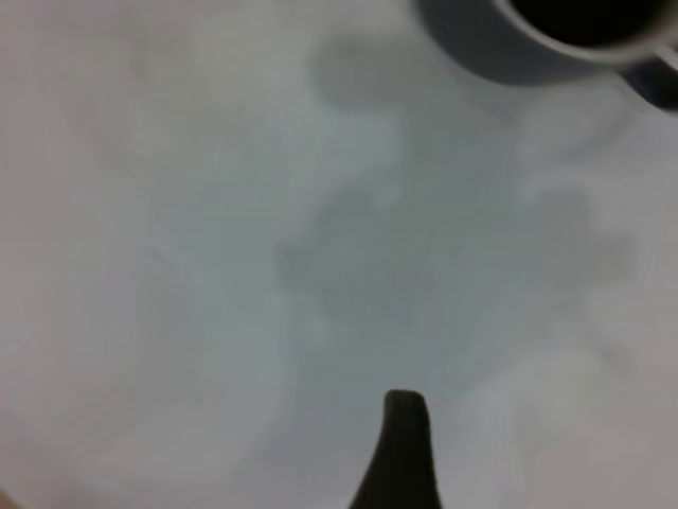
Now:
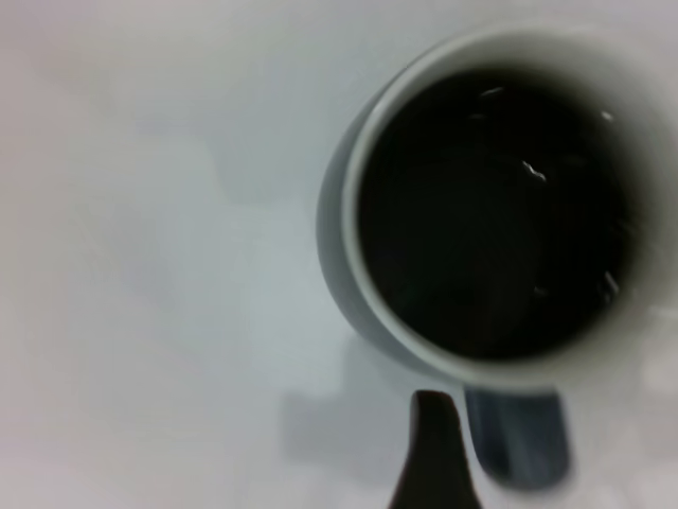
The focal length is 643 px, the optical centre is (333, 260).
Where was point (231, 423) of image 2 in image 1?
out of view
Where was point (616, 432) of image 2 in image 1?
out of view
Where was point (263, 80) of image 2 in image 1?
out of view
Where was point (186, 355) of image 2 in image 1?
out of view
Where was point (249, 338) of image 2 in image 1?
out of view
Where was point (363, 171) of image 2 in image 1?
out of view
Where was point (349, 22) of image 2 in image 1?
out of view
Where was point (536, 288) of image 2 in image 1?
out of view
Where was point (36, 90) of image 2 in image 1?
out of view
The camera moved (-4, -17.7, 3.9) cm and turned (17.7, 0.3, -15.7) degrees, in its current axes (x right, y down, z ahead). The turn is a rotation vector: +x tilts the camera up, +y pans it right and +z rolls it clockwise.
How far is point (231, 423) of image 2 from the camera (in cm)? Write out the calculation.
Match in image 1: out of view, so can't triangulate
Estimated depth ≈ 24.2 cm
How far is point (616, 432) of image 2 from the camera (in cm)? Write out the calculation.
Match in image 1: out of view, so can't triangulate
Estimated depth ≈ 24.8 cm
